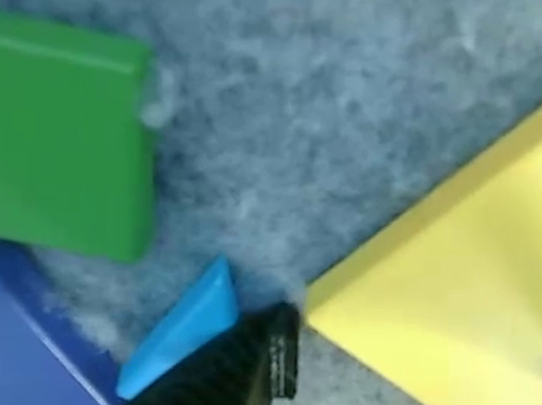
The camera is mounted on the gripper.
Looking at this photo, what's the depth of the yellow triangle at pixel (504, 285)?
It's 96 millimetres away.
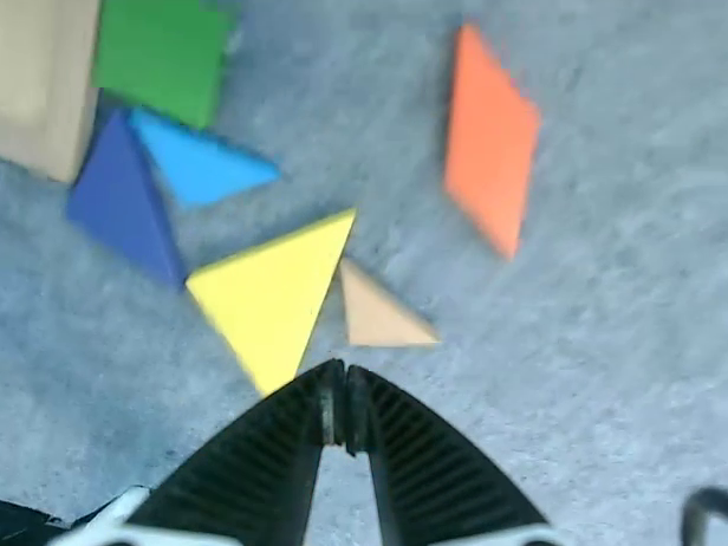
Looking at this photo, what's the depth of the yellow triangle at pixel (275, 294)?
It's 197 millimetres away.
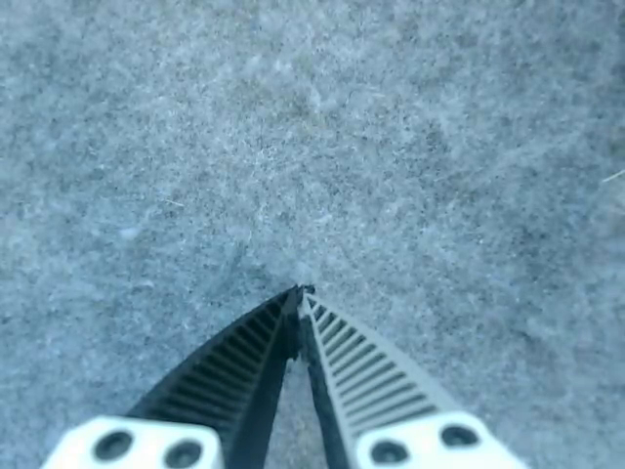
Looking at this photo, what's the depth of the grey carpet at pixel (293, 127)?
It's 138 millimetres away.
